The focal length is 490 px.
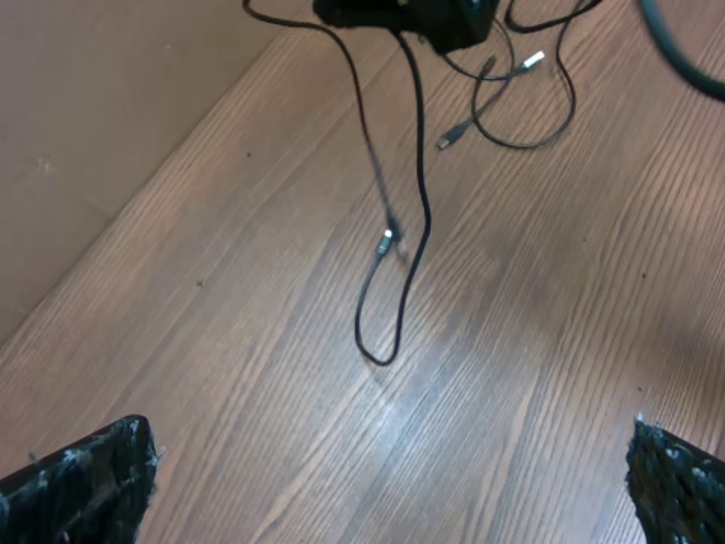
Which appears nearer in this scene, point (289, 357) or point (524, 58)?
point (289, 357)

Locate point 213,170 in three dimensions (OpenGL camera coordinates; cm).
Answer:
(-19.3, 13.3, -65.8)

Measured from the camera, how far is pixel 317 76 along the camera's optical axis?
695 millimetres

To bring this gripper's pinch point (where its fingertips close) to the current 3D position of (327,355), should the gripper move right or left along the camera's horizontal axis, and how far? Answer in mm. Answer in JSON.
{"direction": "left", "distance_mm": 44}

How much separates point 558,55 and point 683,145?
0.681 ft

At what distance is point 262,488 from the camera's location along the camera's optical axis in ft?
1.660

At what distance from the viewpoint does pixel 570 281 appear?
54.0 centimetres

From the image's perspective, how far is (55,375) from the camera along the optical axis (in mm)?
582

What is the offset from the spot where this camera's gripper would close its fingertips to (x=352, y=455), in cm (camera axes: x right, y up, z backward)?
(-1.5, -15.5, -41.0)

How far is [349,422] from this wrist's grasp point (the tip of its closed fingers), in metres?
0.441

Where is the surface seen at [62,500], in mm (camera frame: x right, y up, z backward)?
(-42, -32, -72)

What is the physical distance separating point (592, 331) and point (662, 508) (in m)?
0.480

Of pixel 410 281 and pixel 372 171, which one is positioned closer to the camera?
pixel 410 281

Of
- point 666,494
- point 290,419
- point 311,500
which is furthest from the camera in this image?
point 290,419

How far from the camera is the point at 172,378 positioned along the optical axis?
0.562 m

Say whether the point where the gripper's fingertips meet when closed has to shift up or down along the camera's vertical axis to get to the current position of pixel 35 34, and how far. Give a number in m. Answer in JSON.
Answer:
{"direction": "up", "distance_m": 0.256}

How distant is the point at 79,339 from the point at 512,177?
0.552 metres

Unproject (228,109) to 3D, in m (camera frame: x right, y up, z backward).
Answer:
(-0.183, 0.224, -0.692)

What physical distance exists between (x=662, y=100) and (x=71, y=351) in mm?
795

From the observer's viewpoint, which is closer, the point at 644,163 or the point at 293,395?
the point at 293,395

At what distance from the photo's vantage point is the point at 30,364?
590 mm

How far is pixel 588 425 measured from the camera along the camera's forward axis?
1.587 ft

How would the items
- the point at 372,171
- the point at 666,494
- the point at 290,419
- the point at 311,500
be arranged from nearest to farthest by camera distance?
the point at 666,494
the point at 311,500
the point at 290,419
the point at 372,171

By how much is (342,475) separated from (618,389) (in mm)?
300

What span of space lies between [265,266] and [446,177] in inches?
9.76

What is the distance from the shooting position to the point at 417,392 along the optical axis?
52.0 cm

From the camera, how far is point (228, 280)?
597 mm
